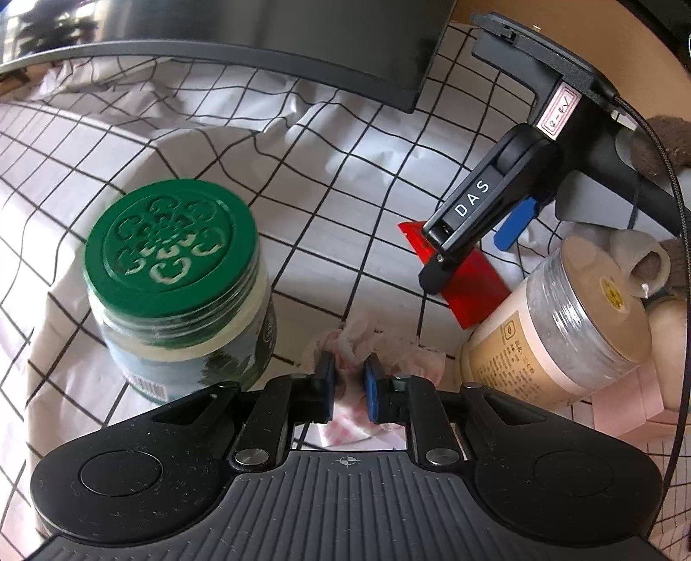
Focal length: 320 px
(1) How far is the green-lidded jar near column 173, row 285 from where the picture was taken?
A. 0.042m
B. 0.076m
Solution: B. 0.076m
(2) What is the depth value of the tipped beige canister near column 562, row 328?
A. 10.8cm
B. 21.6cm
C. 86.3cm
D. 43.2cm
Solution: A. 10.8cm
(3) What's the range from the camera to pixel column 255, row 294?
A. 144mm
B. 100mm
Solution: B. 100mm
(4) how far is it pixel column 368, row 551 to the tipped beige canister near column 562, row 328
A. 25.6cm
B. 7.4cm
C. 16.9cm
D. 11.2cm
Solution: D. 11.2cm
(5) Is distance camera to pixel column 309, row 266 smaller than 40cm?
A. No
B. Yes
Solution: B. Yes
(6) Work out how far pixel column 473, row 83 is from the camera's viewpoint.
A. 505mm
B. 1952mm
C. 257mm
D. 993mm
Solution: C. 257mm
